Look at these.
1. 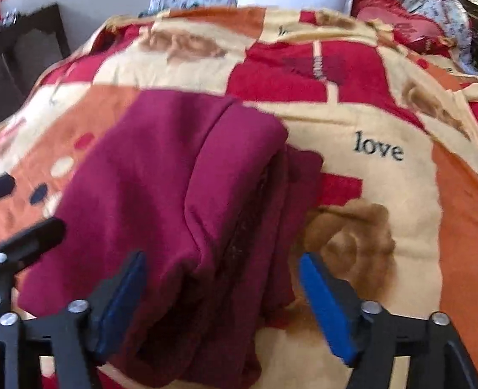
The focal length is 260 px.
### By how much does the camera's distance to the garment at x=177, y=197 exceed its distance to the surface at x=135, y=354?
2.8 inches.

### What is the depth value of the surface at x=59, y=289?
5.3 inches.

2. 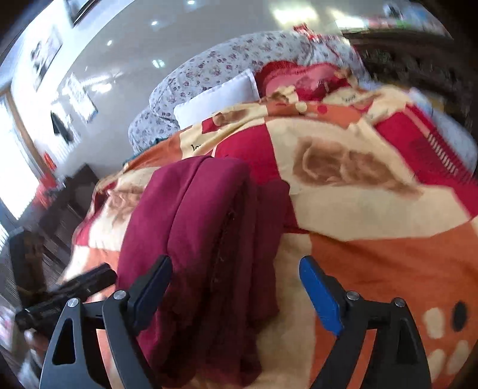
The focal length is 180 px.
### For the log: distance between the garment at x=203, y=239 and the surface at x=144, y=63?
52.7 inches.

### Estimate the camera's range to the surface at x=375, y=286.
4.7 inches.

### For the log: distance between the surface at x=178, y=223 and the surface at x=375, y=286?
7.5 inches.

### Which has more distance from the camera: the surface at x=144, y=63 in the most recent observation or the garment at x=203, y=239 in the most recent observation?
The surface at x=144, y=63 in the most recent observation.

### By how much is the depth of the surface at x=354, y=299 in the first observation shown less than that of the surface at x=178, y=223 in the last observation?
3.1 inches.

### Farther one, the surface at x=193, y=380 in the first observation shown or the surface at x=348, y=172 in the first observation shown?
The surface at x=348, y=172 in the first observation shown.

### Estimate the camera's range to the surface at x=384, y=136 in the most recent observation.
9.5 inches.

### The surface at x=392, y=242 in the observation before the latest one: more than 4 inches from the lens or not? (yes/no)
Yes.

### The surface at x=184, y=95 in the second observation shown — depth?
29.6 inches.

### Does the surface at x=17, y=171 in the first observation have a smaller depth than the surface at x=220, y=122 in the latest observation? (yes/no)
Yes.

